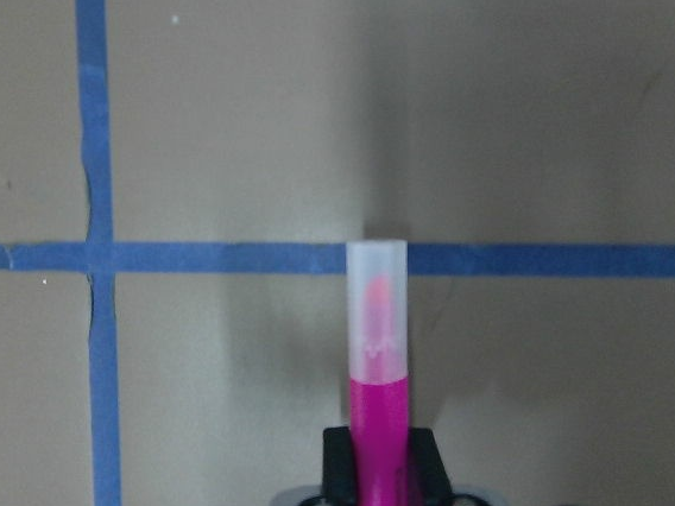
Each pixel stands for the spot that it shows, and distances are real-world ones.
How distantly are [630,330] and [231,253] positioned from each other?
0.469ft

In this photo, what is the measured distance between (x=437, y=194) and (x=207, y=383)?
11.0 centimetres

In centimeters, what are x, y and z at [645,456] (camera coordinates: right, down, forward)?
(11.0, 7.3, 19.4)

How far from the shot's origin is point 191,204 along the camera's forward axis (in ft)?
0.661

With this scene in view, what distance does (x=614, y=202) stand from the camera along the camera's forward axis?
0.191 m

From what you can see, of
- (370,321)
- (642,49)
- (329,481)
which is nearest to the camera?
(329,481)

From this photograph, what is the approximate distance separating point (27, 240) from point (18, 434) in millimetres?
76

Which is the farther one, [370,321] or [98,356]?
[98,356]

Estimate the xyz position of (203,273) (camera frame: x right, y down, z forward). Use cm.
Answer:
(-4.9, 0.8, 20.2)

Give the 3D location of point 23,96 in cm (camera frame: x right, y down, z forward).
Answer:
(-11.5, -5.7, 20.3)

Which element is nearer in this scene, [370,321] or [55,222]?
[370,321]

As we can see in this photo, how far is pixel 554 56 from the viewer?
0.189 metres

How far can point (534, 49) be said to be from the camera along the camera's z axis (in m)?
0.189

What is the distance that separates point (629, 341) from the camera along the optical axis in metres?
0.191

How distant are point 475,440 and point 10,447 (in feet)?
0.589

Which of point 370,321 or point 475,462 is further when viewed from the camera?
point 475,462

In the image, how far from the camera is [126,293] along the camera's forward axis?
20.5cm

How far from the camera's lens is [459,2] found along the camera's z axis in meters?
0.190

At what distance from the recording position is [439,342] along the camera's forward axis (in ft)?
0.648

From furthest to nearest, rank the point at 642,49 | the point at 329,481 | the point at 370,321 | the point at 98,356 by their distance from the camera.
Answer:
the point at 98,356
the point at 642,49
the point at 370,321
the point at 329,481

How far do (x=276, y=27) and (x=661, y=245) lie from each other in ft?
0.497

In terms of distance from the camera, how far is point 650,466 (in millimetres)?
194

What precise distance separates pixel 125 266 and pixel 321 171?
81mm
